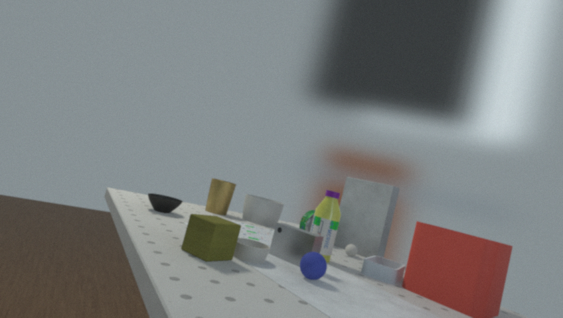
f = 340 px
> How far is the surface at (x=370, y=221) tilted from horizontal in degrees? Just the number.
90
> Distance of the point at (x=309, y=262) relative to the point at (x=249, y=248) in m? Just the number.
0.10
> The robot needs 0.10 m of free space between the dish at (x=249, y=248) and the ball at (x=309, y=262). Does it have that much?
Nope
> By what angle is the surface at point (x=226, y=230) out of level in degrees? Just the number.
90
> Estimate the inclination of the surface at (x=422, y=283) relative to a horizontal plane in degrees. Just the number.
90
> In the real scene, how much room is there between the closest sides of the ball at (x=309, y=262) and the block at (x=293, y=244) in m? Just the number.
0.03
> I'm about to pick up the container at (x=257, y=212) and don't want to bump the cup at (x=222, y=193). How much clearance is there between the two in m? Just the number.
0.04
